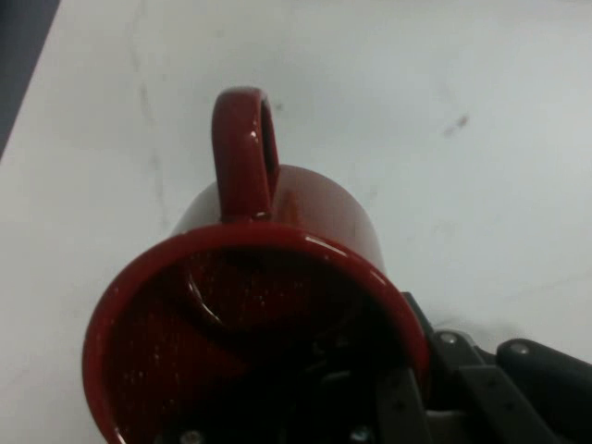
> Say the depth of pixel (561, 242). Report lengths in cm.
36.9 centimetres.
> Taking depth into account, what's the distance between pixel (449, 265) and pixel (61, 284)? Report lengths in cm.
27.2 centimetres.
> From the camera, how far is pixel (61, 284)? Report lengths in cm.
40.3 centimetres.
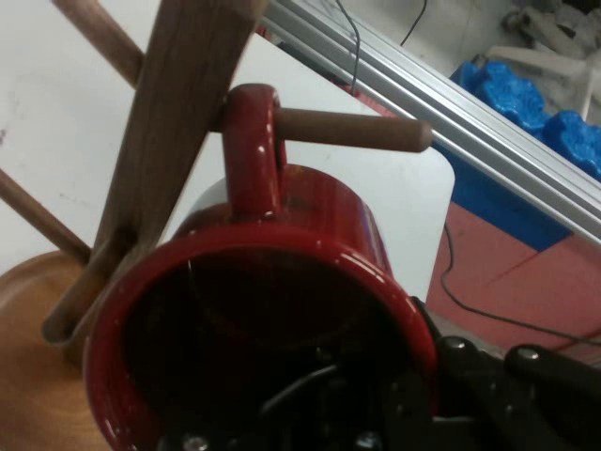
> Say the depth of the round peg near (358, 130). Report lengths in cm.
15.7 centimetres.
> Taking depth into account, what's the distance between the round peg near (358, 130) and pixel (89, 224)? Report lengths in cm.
32.1 centimetres.
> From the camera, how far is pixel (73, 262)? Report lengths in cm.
39.1 centimetres.
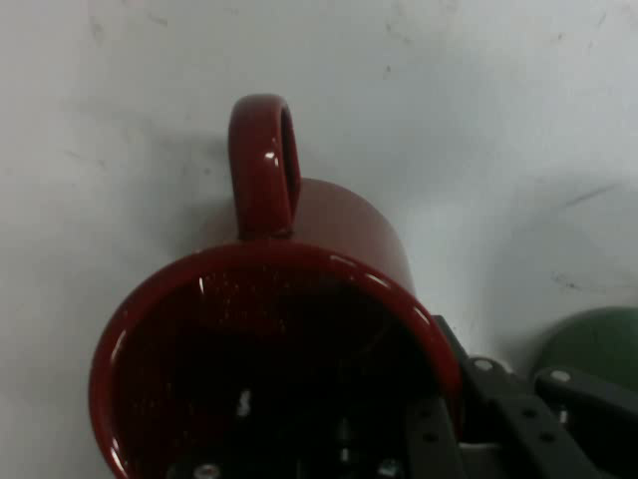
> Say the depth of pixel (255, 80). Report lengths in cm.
23.1 centimetres.
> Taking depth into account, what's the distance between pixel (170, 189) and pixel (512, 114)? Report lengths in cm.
13.6 centimetres.
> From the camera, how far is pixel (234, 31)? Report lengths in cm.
22.7 centimetres.
